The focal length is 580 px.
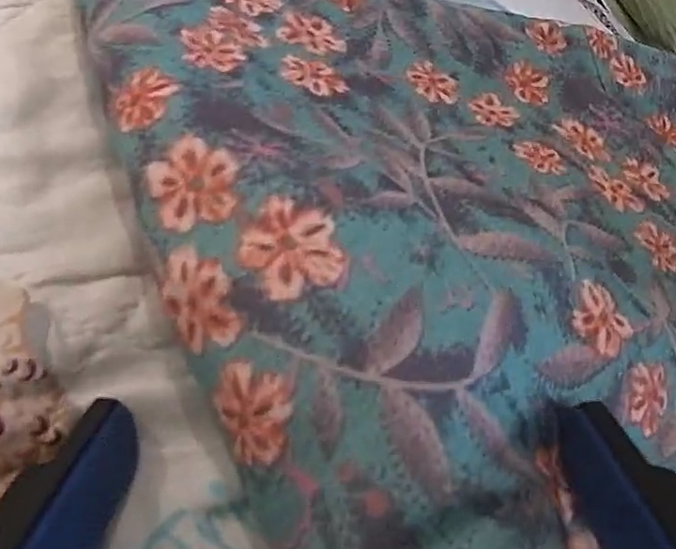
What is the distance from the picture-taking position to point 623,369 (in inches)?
4.31

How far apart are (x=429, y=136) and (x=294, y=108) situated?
0.124 ft

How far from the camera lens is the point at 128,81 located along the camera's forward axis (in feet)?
0.395

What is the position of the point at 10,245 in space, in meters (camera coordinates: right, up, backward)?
(-0.075, 0.006, -0.117)

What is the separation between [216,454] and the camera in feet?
0.359

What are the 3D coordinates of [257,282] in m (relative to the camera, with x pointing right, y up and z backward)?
(-0.014, -0.001, -0.097)

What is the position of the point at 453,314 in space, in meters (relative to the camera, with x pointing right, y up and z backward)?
(0.019, -0.007, -0.096)

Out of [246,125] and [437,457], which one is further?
[246,125]

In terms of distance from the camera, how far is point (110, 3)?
0.446 feet

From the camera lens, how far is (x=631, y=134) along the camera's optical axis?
0.182 meters

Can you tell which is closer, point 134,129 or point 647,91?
point 134,129

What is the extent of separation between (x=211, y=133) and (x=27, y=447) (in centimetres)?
7.2

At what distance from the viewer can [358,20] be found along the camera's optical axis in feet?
0.548

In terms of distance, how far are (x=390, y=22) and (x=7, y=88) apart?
0.391 ft

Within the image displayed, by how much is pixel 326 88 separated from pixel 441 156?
3.3cm

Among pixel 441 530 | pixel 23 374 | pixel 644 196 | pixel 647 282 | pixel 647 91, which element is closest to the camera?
pixel 441 530

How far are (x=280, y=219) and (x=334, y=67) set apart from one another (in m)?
0.066

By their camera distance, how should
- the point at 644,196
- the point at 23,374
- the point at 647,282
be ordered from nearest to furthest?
the point at 23,374 < the point at 647,282 < the point at 644,196

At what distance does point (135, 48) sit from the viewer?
4.92 inches

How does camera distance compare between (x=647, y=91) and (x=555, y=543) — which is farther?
(x=647, y=91)

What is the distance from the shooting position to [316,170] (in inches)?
4.29

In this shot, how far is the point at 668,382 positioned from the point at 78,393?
128mm

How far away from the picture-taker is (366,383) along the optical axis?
0.089m
